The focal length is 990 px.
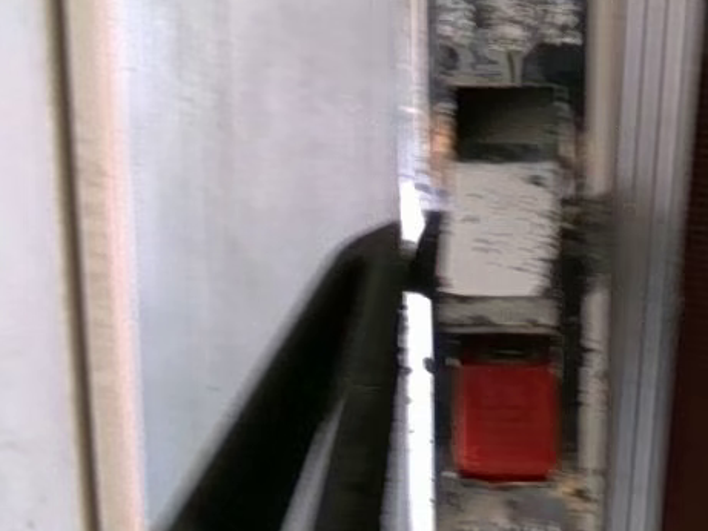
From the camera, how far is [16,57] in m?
0.36

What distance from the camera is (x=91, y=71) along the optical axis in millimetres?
352

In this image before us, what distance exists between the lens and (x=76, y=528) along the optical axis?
1.305 ft

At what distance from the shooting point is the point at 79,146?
0.36m

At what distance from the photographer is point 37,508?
0.40 metres

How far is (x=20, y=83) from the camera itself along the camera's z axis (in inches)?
14.26

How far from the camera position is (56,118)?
0.36m

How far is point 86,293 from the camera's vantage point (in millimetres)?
376
